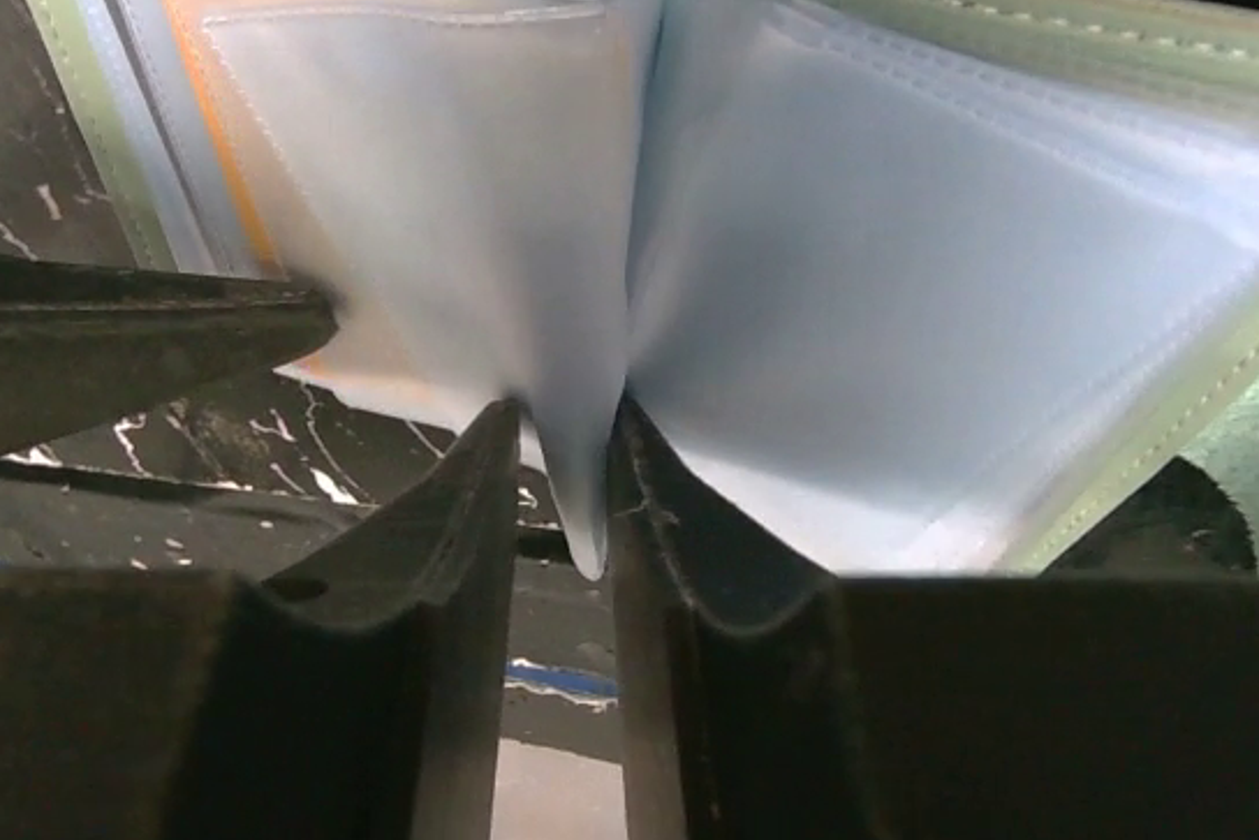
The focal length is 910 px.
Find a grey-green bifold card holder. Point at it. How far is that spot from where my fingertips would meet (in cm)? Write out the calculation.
Where the fingertips would meet: at (561, 421), depth ~ 14.9 cm
Grey-green bifold card holder: at (926, 234), depth ~ 10.5 cm
Forward = object depth - fingertip depth = 10.5 - 14.9 = -4.4 cm
Right of the fingertips ~ 4.3 cm
Down from the fingertips ~ -2.7 cm
Straight-line distance = sqrt(forward**2 + right**2 + down**2) = sqrt((-4.4)**2 + 4.3**2 + (-2.7)**2) = 6.7 cm
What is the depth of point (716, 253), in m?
0.116
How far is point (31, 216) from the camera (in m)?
0.166
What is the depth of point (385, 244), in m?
0.131
